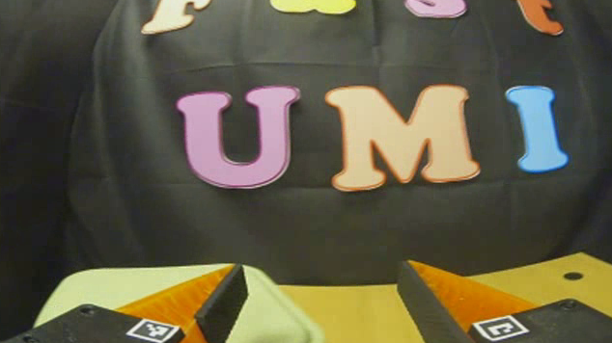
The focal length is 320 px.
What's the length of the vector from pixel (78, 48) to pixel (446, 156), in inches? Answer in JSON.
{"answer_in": 42.3}
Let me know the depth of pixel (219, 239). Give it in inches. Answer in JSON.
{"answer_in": 30.2}
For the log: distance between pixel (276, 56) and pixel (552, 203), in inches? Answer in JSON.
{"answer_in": 34.2}
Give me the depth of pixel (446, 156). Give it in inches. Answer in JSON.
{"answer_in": 25.6}
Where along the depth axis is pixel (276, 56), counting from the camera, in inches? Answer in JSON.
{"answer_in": 27.5}
